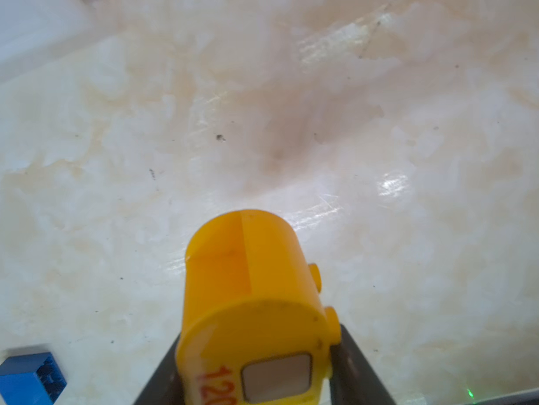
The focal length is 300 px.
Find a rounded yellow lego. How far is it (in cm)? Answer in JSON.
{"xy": [261, 332], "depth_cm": 6.7}
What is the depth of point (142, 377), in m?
0.22
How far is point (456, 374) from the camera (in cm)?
19.8
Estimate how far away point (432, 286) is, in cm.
17.9
